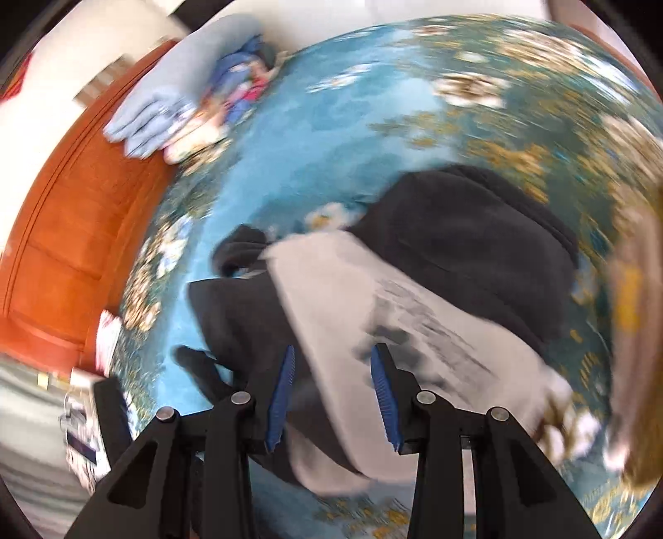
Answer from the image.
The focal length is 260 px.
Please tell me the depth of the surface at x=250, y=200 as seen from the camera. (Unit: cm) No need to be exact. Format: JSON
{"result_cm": 47}
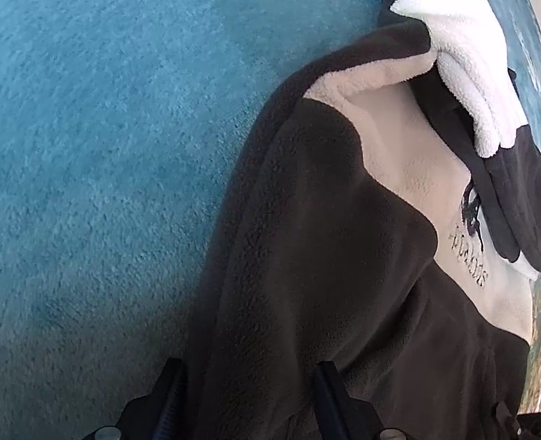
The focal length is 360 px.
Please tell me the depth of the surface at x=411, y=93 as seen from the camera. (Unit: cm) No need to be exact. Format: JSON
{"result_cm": 19}
